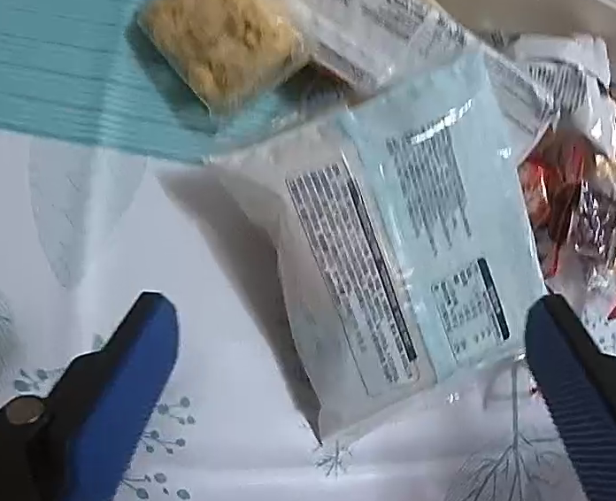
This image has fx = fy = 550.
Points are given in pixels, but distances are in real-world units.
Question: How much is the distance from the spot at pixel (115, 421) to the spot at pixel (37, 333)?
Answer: 6.2 inches

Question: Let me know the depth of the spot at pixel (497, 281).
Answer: 9.2 inches

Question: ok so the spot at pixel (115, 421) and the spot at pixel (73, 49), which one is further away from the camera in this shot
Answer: the spot at pixel (73, 49)

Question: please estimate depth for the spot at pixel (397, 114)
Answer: 8.5 inches

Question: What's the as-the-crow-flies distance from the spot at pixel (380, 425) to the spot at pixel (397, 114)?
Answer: 5.7 inches

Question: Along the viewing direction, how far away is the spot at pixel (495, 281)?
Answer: 9.2 inches

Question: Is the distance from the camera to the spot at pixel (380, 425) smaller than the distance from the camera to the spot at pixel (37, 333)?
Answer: no

